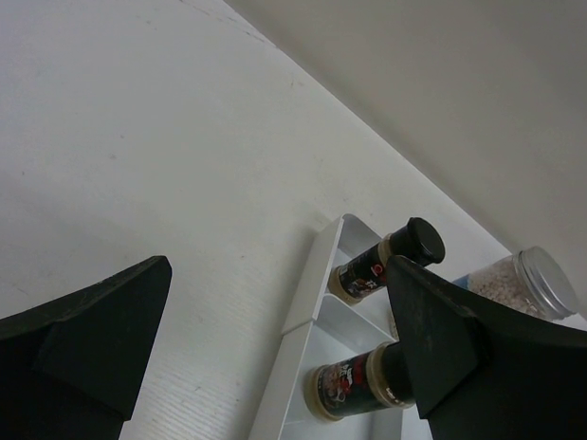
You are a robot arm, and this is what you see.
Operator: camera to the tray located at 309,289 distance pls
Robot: Approximately 301 millimeters.
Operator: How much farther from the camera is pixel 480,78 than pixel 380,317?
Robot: Around 164 millimeters, I think.
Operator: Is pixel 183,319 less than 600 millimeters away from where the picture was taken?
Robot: yes
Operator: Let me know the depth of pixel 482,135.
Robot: Close to 594 millimeters.
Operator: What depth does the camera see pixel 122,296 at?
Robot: About 109 millimeters from the camera.
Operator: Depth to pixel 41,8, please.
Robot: I'd say 323 millimeters.
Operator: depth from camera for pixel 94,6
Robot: The depth is 366 millimeters.
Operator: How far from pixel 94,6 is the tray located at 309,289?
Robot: I'd say 351 millimeters.
